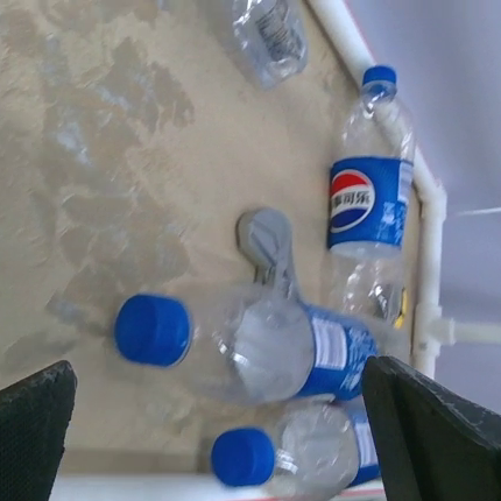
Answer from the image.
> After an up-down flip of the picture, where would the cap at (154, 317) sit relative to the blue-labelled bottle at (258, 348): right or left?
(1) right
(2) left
(2) left
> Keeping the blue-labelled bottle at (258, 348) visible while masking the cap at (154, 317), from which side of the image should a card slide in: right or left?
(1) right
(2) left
(2) left
